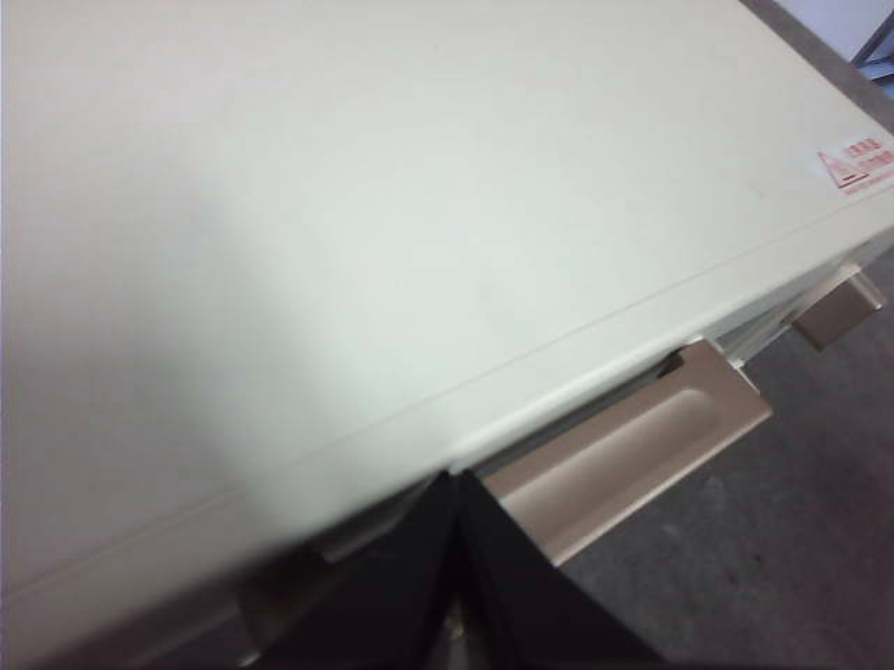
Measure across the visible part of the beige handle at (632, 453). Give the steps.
Actual size ≈ 2.2 cm
Edge pixels: (602, 410), (659, 491)
Apparent size = √((659 - 602)² + (491 - 410)²) = 99 px
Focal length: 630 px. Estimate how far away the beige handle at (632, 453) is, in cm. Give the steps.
Distance = focal length · actual size / apparent size = 630 · 2.2 / 99 = 14.0 cm
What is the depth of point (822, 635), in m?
0.350
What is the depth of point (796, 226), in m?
0.192
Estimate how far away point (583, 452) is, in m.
0.144
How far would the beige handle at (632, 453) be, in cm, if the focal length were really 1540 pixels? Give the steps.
Distance = focal length · actual size / apparent size = 1540 · 2.2 / 99 = 34.2 cm
